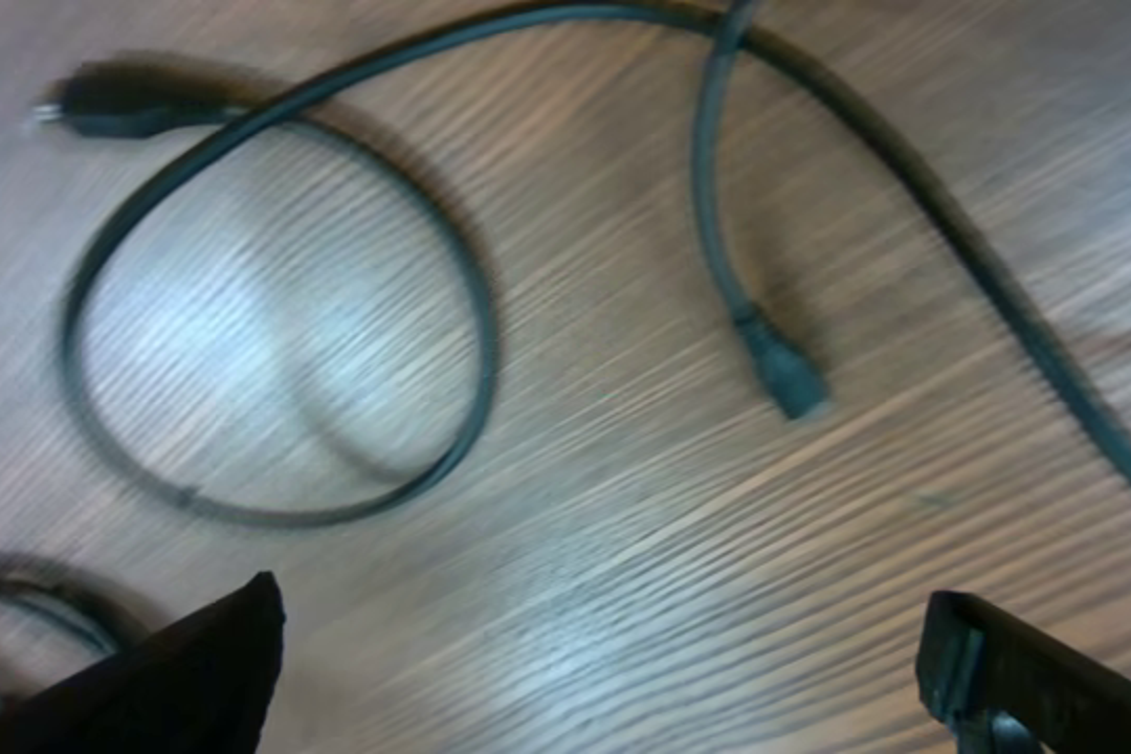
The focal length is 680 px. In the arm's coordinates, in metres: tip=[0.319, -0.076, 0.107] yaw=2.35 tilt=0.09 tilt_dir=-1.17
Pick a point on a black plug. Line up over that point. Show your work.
Black plug: at (788, 373)
Where the gripper would land: (647, 338)
Offset right in the picture ≈ 0.042 m
Offset up in the picture ≈ -0.008 m
Picture right, in the arm's axes = (cos(yaw), sin(yaw)) = (cos(2.35), sin(2.35)) = (-0.703, 0.711)
Picture up, in the arm's axes = (-sin(yaw), cos(yaw)) = (-0.711, -0.703)
Move = offset right * picture right + offset up * picture up = 0.042 * (-0.703, 0.711) + (-0.008) * (-0.711, -0.703) = (-0.024, 0.035) m
Target = tip + move = (0.319, -0.076) + (-0.024, 0.035) = (0.295, -0.041) m
Length of the move = sqrt((-0.024)^2 + 0.035^2) = 0.042 m
Already lined up (within 0.02 m)? 0.042 >= 0.02, so no
